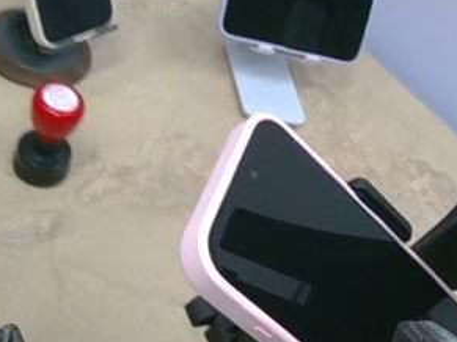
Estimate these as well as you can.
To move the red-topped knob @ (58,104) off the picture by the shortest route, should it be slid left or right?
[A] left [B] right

[A] left

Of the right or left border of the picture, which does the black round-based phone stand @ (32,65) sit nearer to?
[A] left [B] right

[A] left

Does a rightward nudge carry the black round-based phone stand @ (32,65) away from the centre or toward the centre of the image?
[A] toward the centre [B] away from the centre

[A] toward the centre

